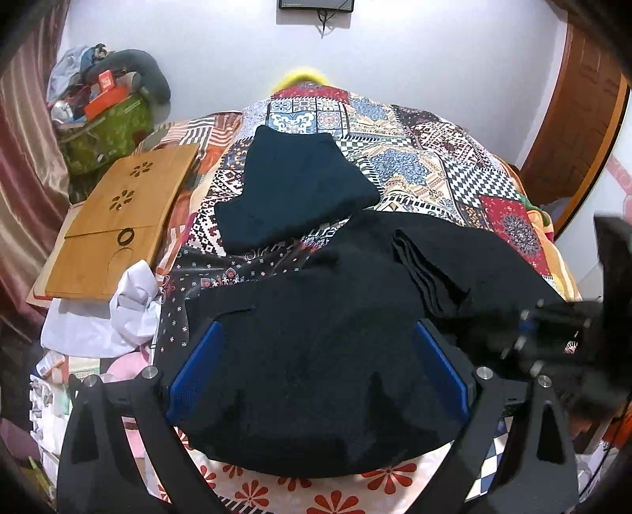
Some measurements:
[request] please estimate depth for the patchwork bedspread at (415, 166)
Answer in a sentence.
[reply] That's 40.9 cm.
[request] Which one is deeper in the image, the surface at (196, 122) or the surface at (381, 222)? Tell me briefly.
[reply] the surface at (196, 122)
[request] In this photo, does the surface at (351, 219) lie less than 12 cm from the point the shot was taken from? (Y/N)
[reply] N
